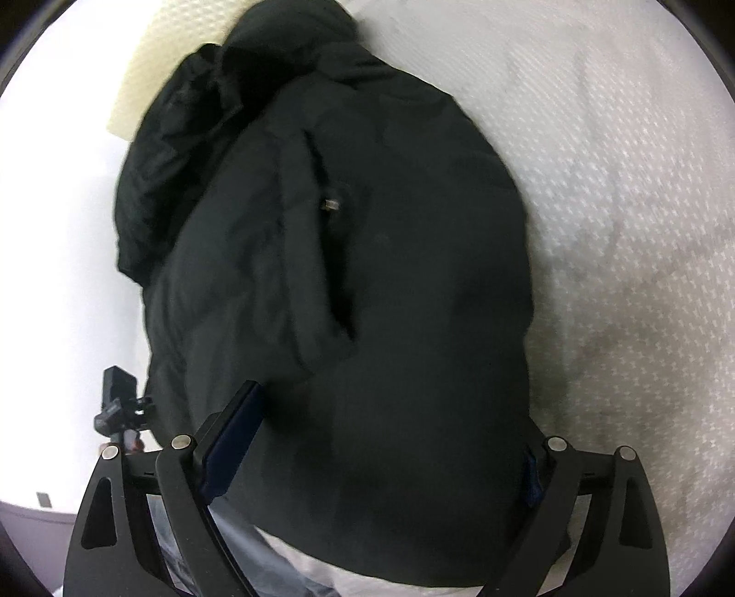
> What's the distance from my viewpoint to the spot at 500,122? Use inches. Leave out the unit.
4.5
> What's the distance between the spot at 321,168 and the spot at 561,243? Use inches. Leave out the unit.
5.0
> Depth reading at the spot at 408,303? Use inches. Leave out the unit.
4.0
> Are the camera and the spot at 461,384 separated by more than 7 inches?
no
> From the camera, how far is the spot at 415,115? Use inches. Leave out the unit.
4.8
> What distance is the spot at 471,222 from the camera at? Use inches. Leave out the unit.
4.0
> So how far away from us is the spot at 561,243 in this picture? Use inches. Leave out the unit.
3.8
